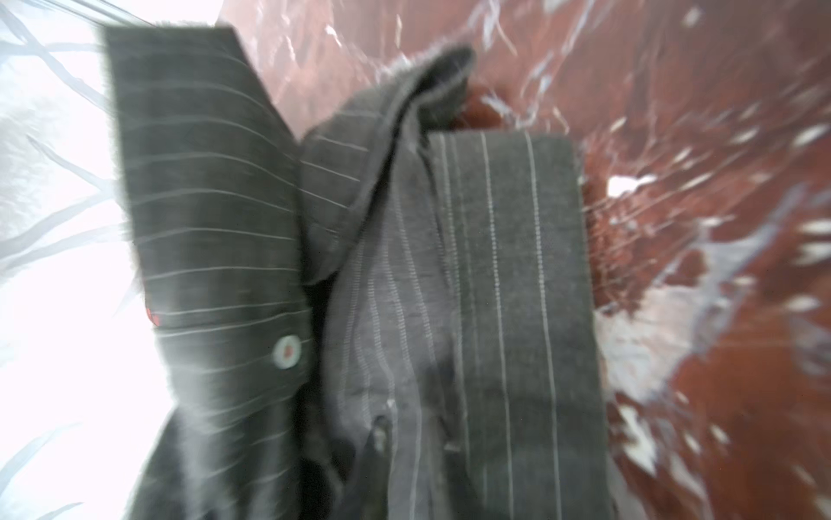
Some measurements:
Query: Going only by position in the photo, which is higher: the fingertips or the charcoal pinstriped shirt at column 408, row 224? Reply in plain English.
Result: The charcoal pinstriped shirt at column 408, row 224 is higher in the photo.
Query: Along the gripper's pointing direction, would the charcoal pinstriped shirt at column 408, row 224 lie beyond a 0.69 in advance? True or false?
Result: True
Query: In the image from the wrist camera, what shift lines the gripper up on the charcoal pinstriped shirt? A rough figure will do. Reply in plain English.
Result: Aligning the claw with the charcoal pinstriped shirt in the gripper's frame takes 0 in right and 2 in up.
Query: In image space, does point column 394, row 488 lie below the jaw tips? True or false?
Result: True.
